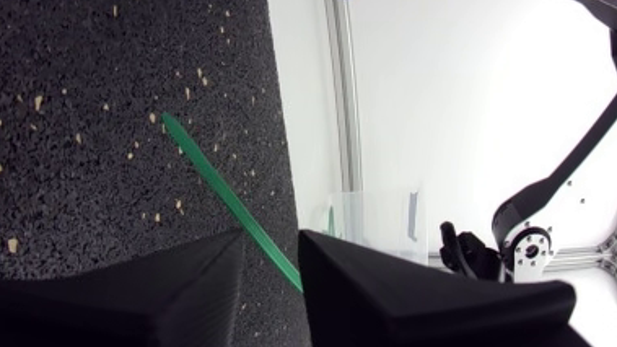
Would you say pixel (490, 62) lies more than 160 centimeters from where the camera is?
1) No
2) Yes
1
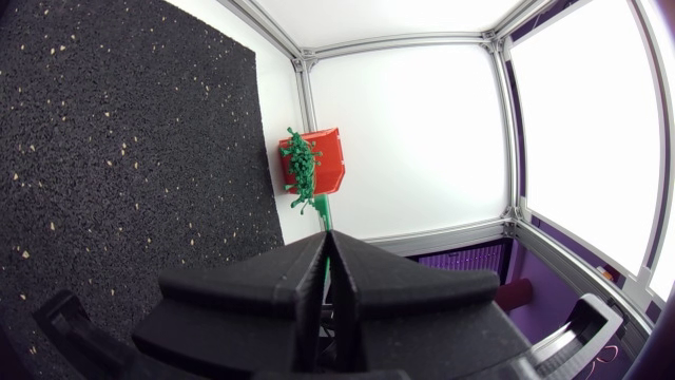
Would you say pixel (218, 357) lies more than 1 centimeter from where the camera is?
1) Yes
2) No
1
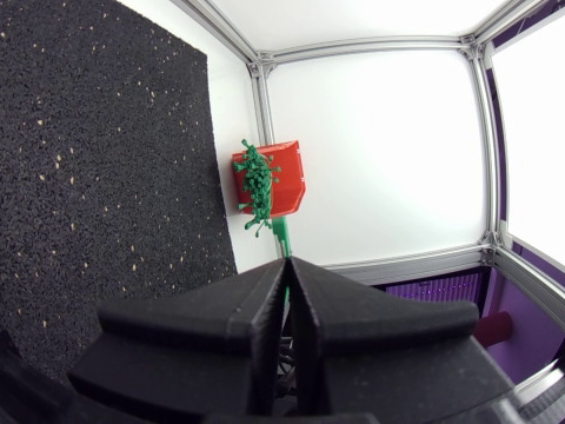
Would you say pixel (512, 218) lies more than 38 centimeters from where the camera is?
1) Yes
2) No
1
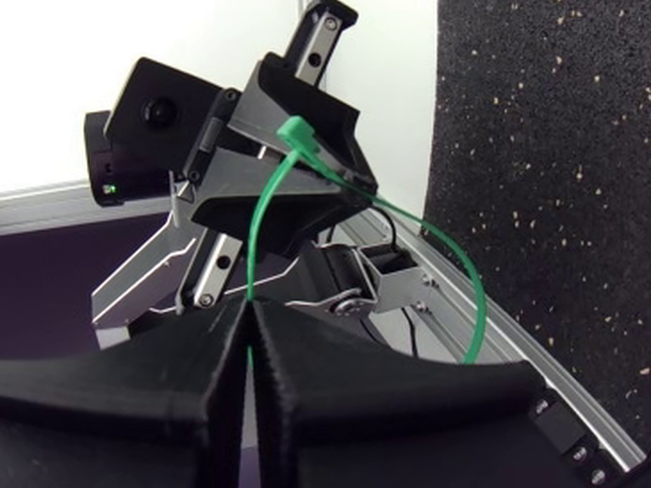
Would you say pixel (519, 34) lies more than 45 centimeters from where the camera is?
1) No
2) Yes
1
